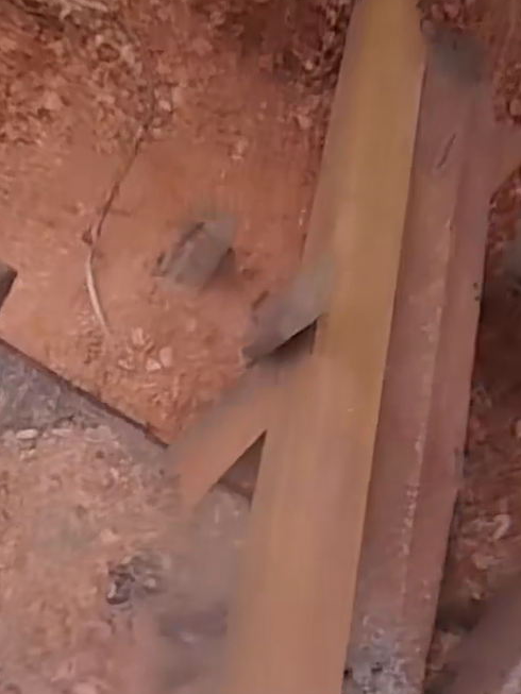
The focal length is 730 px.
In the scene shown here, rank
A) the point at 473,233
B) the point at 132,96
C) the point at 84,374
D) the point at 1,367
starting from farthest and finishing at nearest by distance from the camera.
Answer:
the point at 132,96 > the point at 473,233 > the point at 84,374 > the point at 1,367

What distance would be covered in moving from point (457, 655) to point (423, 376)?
8.00 inches

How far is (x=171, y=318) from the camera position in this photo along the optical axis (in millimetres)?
517

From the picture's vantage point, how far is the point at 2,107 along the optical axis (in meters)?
0.583

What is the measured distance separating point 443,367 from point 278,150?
0.815 ft

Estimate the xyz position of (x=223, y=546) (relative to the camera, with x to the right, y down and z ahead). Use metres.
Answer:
(-0.024, 0.130, 0.470)

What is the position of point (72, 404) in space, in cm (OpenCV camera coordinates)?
(-11.6, 3.6, 45.9)

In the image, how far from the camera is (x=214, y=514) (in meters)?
0.471

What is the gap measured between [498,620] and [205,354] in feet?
0.959

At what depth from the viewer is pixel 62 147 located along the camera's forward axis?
592mm

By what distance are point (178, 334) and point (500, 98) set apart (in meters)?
0.405

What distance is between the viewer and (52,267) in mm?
541

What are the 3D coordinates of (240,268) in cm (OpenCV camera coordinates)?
(-1.4, -6.0, 56.3)

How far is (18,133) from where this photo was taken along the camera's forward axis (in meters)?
0.584

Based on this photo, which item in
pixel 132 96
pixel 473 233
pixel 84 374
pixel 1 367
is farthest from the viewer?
pixel 132 96

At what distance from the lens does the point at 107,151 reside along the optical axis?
1.989 feet

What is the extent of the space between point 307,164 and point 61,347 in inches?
10.55

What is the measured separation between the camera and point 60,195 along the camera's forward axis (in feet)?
1.888

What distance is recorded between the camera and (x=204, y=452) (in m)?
0.472

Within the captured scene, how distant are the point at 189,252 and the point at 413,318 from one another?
17.4 centimetres

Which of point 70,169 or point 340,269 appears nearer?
point 340,269

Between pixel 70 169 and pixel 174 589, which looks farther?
pixel 70 169
